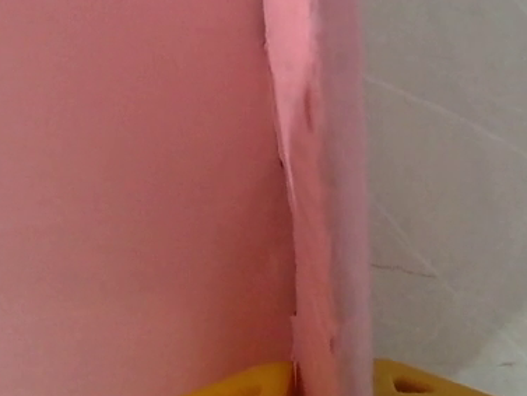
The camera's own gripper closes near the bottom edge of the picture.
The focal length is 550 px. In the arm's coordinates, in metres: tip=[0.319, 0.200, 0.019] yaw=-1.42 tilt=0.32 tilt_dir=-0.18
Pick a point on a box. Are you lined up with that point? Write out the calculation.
Box: at (122, 192)
Spot straight below the gripper: (328, 391)
Error right in the image ≈ -0.033 m
Error up in the image ≈ 0.034 m
Image right, in the arm's axes = (cos(yaw), sin(yaw)) = (cos(-1.42), sin(-1.42)) = (0.150, -0.989)
Image up, in the arm's axes = (-sin(yaw), cos(yaw)) = (0.989, 0.150)
Move = error right · image right + error up · image up = -0.033 · (0.150, -0.989) + 0.034 · (0.989, 0.150) = (0.029, 0.038) m
Goal = tip + move = (0.319, 0.200) + (0.029, 0.038) = (0.348, 0.238) m
Length of the move = √(0.029² + 0.038²) = 0.048 m
Lined up (within 0.02 m)? 0.048 ≥ 0.02, so no
